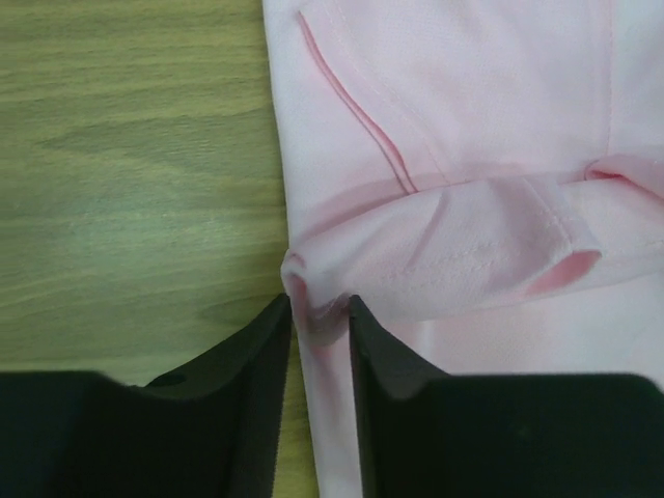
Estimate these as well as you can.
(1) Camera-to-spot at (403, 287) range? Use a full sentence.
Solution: Along the camera's viewing axis, the spot at (403, 287) is 14.9 cm out.
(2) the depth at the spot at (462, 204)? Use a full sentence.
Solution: The estimated depth of the spot at (462, 204) from the camera is 15.4 cm.
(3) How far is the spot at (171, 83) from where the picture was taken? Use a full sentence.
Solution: The camera sees the spot at (171, 83) at a depth of 15.7 cm.
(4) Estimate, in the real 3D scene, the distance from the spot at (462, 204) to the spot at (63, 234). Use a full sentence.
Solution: The distance separating the spot at (462, 204) and the spot at (63, 234) is roughly 15.5 cm.
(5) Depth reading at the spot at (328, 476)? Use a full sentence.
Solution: The depth of the spot at (328, 476) is 17.4 cm.
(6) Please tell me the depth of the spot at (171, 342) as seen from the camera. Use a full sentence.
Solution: Relative to the camera, the spot at (171, 342) sits at a depth of 16.6 cm.
